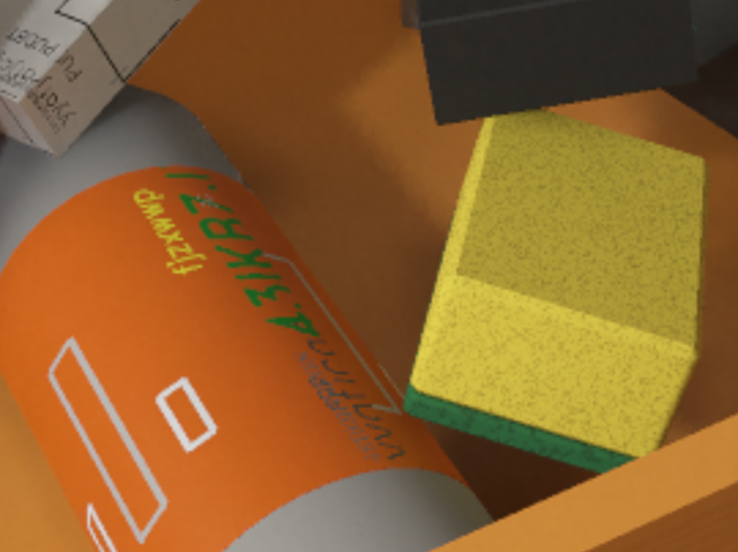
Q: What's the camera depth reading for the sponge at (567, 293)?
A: ~40.1 centimeters
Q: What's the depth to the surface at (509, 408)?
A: ~41.0 centimeters
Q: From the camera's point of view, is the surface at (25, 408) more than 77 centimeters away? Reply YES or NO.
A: NO
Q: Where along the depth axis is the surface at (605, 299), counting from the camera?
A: ~40.2 centimeters
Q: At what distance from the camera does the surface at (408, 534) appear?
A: ~37.5 centimeters
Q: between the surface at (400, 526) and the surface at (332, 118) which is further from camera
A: the surface at (332, 118)
